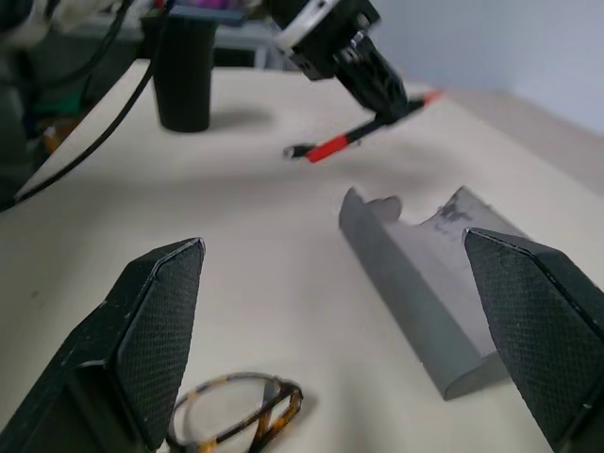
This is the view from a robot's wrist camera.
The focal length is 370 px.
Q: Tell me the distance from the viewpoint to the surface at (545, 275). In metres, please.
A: 0.070
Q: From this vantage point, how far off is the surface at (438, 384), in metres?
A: 0.193
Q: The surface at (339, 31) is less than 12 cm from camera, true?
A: no
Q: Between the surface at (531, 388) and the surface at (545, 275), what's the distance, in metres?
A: 0.024
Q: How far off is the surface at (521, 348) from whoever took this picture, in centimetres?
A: 7.7
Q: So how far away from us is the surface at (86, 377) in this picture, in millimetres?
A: 55
